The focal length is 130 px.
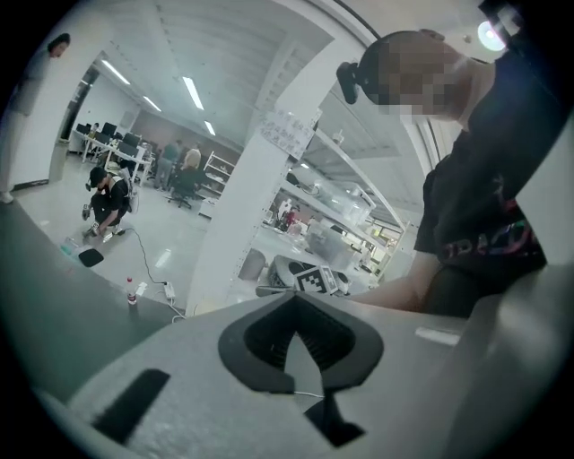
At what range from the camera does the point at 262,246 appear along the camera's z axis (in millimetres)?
872

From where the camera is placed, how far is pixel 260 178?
0.665 meters

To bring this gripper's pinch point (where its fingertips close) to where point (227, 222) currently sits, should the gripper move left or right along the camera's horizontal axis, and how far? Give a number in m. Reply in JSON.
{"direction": "left", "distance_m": 0.334}

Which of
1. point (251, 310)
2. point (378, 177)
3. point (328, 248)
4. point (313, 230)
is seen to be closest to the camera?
point (251, 310)

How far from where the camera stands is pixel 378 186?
2.908 metres

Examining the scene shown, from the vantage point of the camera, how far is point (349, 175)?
119.6 cm

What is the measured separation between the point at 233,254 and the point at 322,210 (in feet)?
2.218

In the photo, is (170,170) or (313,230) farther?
(170,170)

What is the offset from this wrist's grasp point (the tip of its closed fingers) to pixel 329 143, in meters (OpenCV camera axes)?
(0.270, -0.642, 0.733)

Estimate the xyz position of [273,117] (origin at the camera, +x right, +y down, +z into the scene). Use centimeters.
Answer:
(-8.7, -56.3, 58.1)

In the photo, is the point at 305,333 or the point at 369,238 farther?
the point at 369,238

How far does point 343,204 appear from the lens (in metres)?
1.116

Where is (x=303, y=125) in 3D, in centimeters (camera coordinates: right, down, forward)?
(7.6, -57.2, 64.8)

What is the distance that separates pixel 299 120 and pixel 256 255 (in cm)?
101.1

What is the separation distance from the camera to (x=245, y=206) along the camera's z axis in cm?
68.0

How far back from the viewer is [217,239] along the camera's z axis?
674 millimetres

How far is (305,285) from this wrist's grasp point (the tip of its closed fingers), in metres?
0.173

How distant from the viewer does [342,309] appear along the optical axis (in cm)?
7.7

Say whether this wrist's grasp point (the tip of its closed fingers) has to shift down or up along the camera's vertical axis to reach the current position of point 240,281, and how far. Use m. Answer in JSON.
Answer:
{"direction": "down", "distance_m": 0.379}

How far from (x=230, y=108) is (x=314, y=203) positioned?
355.5 centimetres

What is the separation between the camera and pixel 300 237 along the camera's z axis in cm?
155.0

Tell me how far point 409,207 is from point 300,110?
3508mm

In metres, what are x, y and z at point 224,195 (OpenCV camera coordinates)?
(-0.323, -0.157, 0.623)

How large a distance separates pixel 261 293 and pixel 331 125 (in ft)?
8.691

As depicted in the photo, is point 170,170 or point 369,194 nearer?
point 369,194

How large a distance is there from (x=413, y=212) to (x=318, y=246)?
119.06 inches

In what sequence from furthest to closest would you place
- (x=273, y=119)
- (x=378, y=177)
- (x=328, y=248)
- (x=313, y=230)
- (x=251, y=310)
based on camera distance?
1. (x=378, y=177)
2. (x=313, y=230)
3. (x=328, y=248)
4. (x=273, y=119)
5. (x=251, y=310)
